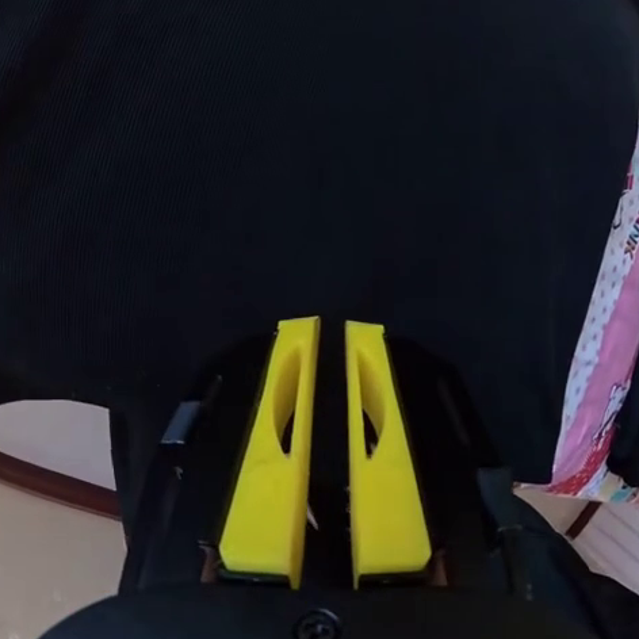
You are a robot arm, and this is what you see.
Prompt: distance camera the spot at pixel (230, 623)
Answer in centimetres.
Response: 4.4 cm.

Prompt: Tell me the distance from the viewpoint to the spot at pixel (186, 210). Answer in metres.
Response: 0.153 m.

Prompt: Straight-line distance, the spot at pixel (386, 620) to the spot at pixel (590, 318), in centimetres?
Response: 36.2 cm.

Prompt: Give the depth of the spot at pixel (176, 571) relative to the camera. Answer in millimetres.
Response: 57 mm.

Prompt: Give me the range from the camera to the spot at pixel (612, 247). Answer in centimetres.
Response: 29.8 cm.

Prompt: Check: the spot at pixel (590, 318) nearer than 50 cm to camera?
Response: Yes.

